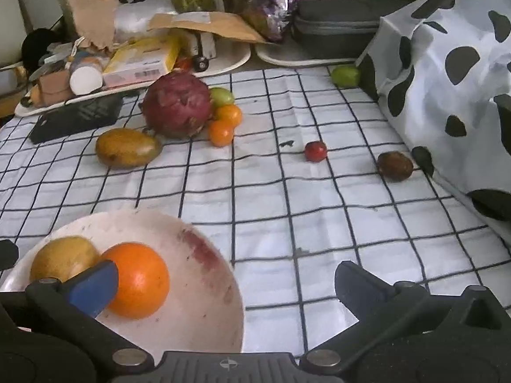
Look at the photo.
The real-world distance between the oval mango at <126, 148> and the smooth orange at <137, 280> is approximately 176 mm.
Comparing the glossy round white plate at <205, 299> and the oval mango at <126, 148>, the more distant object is the oval mango.
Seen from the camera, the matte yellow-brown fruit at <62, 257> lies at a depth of 205 mm.
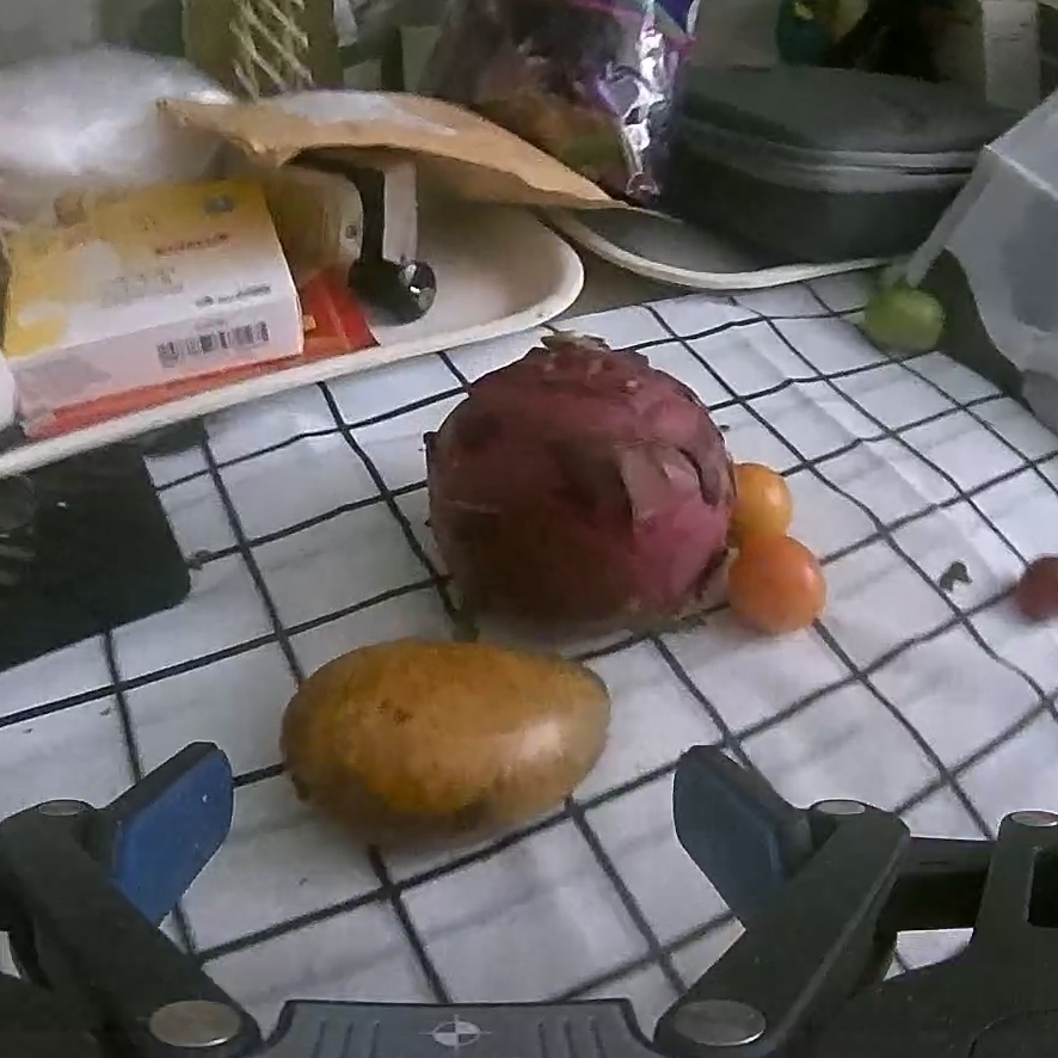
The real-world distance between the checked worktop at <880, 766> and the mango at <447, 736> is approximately 119 mm.
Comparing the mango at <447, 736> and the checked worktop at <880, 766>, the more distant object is the checked worktop.
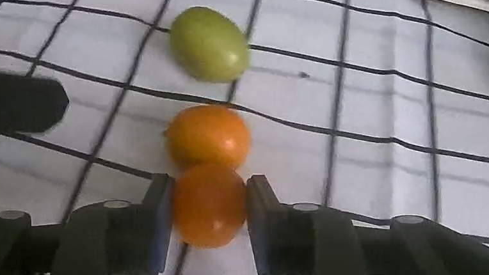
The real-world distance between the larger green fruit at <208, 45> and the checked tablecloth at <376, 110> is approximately 80 mm.
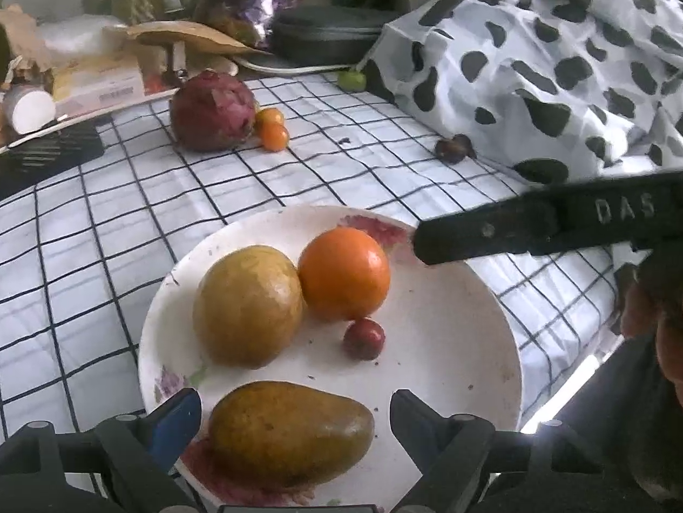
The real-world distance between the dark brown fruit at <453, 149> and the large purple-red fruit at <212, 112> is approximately 238 mm.
